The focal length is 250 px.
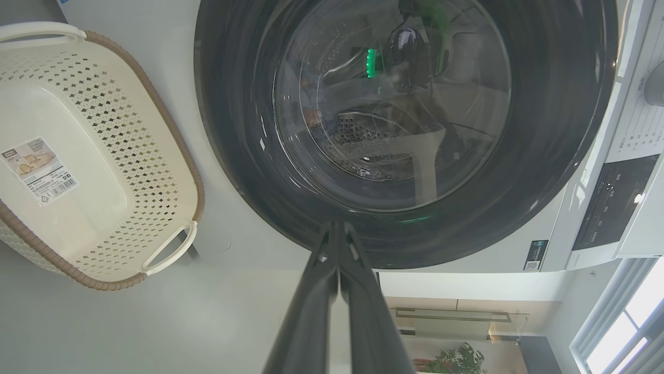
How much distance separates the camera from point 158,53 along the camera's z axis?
331 mm

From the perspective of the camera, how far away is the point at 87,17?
0.293m

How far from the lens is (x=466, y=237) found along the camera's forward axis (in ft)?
1.174

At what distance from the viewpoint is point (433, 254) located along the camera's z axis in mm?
371

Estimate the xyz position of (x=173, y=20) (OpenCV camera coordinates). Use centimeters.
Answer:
(-20.3, -22.5, 30.9)

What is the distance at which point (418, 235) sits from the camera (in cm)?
37.1

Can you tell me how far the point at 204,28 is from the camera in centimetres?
27.4

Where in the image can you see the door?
[544, 130]

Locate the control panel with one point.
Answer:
[612, 203]

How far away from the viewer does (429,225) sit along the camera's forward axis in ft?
1.217

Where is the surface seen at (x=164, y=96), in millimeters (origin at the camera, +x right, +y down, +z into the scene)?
(-247, -149, 364)

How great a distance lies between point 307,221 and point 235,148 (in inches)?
6.09

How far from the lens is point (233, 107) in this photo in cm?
32.6
